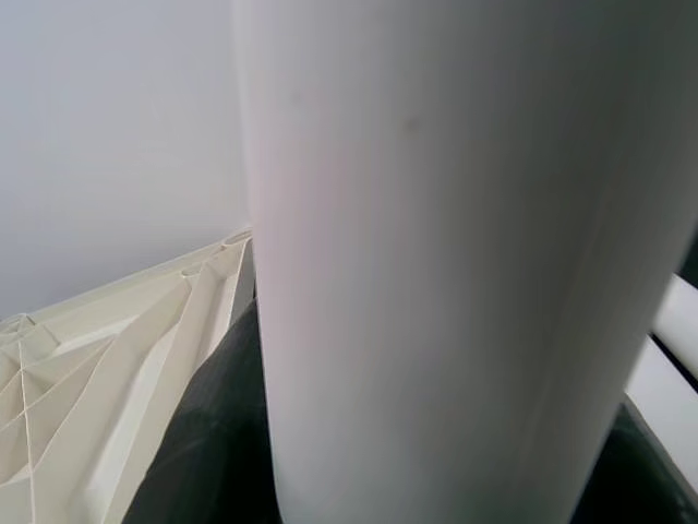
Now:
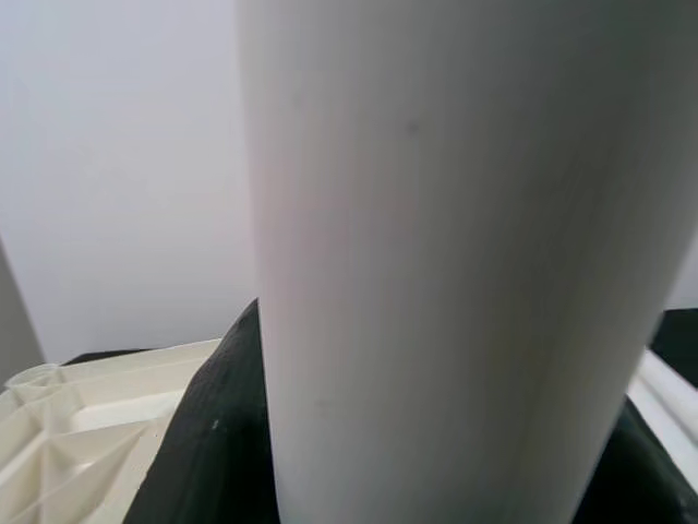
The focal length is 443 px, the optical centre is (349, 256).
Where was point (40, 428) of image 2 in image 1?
[18, 363]
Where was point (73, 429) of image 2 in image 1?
[48, 358]
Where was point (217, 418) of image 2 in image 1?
on the gripper
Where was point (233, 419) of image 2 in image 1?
on the gripper
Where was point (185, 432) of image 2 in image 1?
on the gripper
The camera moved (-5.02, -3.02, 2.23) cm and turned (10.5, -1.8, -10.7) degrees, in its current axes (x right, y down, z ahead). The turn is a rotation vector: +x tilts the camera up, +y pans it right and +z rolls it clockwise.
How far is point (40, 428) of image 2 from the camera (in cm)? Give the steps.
Match in image 1: (18, 363)
Lens distortion: small
With the camera's turn undone = (18, 363) rotated by (-10.5, 1.8, 10.7) degrees = (2, 384)
Parallax in y = 384 − 428 = -44 px
Pixels from centre = 384 − 256 = 128 px
Depth = (focal length × move down − pixels from centre × move ahead) ÷ parallax = (443 × (-3.02) − 128 × 2.23) ÷ (-44) = (-1337.86 − 285.44) ÷ (-44) = -1623.3 ÷ (-44) = 36.9 cm
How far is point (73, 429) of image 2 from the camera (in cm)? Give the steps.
Match in image 1: (48, 358)
Lens distortion: small
With the camera's turn undone = (48, 358) rotated by (-10.5, 1.8, 10.7) degrees = (32, 385)
Parallax in y = 385 − 429 = -44 px
Pixels from centre = 385 − 256 = 129 px
Depth = (focal length × move down − pixels from centre × move ahead) ÷ parallax = (443 × (-3.02) − 129 × 2.23) ÷ (-44) = (-1337.86 − 287.67) ÷ (-44) = -1625.53 ÷ (-44) = 36.9 cm
